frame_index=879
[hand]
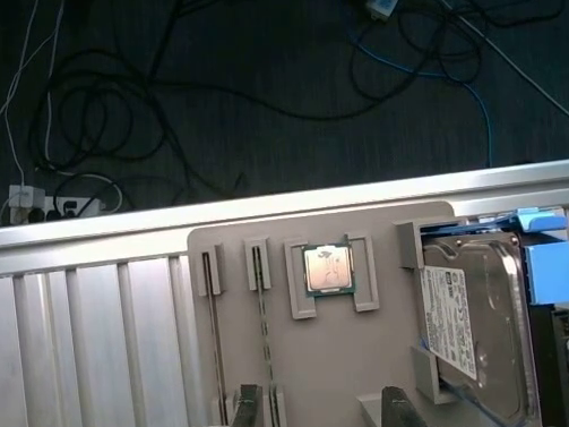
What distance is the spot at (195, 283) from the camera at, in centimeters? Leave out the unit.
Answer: 32.8
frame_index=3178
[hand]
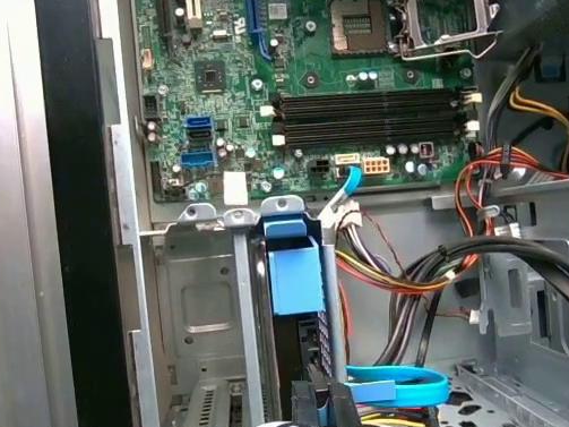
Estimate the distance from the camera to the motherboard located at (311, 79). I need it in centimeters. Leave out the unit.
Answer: 33.7
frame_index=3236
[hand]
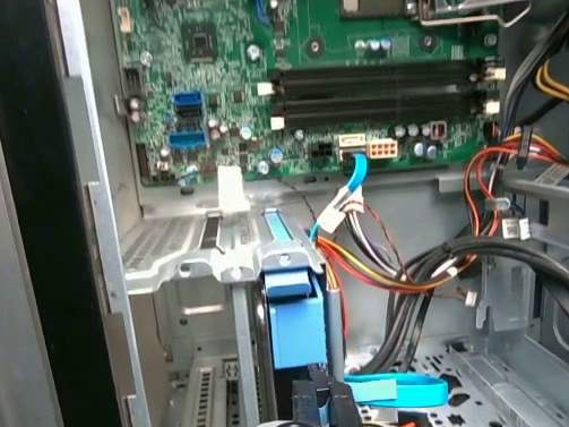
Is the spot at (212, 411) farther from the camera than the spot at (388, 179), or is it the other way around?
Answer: spot at (388, 179)
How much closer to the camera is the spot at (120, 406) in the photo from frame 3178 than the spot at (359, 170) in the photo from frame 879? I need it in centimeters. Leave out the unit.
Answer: 100.6
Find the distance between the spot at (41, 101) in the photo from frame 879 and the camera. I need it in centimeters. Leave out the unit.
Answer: 118.0
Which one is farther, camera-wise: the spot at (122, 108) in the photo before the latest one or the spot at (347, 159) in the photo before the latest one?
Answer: spot at (347, 159) in the photo before the latest one
